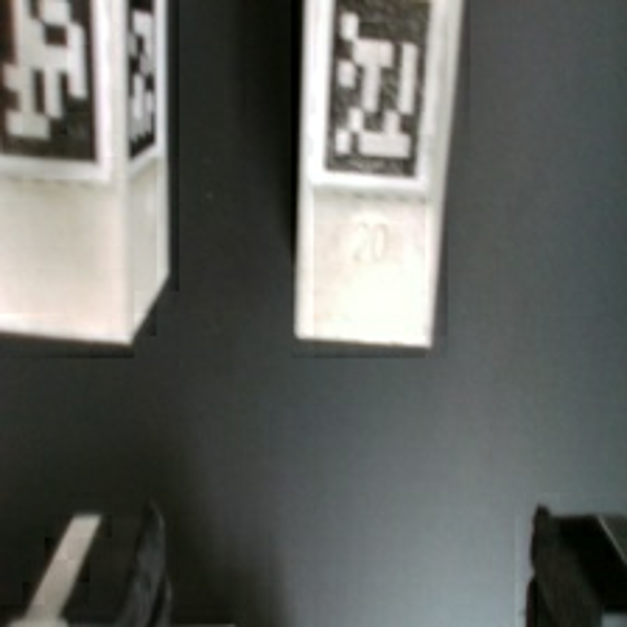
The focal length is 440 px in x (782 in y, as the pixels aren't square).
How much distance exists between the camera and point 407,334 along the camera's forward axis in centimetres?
9.8

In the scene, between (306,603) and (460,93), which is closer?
(460,93)

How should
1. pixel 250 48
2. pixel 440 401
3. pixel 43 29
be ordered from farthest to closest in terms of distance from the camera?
pixel 440 401, pixel 250 48, pixel 43 29

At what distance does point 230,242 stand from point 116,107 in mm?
41

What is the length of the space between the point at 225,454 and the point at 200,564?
0.02 meters

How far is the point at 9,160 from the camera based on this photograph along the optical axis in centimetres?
8.8

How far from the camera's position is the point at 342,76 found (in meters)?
0.09

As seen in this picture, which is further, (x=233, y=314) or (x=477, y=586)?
(x=477, y=586)

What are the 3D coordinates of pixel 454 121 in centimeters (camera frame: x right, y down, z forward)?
(3.7, -2.9, 12.1)

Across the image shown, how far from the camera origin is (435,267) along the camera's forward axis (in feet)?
0.32

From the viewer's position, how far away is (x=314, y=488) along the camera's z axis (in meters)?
0.14

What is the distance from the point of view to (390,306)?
0.10 metres

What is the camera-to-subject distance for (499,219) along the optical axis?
0.416 feet

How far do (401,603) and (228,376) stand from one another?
0.07m

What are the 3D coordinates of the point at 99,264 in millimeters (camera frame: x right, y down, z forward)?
(-45, -5, 92)

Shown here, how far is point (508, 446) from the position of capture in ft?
0.46

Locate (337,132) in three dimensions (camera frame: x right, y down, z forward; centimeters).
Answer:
(0.4, -2.0, 9.0)

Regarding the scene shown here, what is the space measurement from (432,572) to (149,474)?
92 mm

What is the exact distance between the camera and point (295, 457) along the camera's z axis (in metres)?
0.14

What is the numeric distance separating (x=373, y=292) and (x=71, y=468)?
97 millimetres

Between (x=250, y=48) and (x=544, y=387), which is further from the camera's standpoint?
(x=544, y=387)

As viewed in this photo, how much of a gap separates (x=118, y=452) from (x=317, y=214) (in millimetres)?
79

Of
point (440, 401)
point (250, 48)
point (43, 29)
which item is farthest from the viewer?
point (440, 401)
